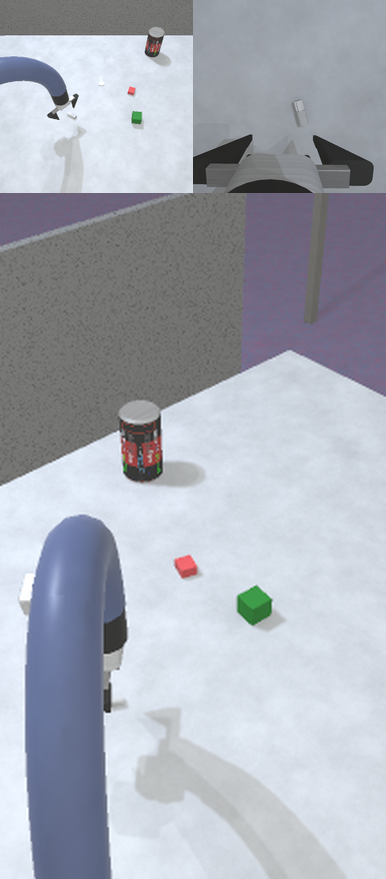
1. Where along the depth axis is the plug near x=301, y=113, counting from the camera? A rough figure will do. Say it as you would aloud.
Nineteen centimetres.
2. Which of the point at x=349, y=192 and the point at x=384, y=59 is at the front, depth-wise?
The point at x=384, y=59.
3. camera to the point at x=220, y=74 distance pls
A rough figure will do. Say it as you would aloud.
Nineteen centimetres.
